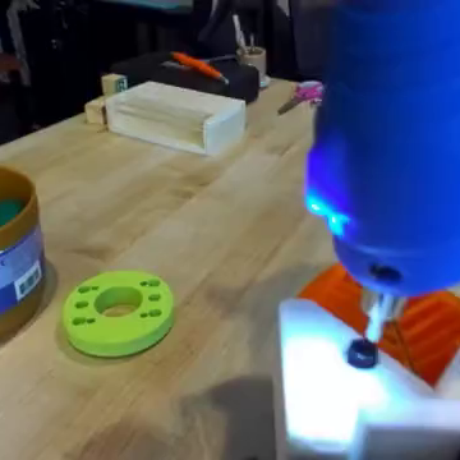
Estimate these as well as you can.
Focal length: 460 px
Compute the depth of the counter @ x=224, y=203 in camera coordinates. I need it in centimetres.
about 56.2 cm

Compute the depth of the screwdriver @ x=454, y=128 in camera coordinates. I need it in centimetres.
about 9.4 cm

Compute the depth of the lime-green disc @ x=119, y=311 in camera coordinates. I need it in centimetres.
about 39.5 cm

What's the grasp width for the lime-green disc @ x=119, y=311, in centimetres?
about 8.5 cm

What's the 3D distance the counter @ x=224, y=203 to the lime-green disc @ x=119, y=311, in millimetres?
about 211 mm

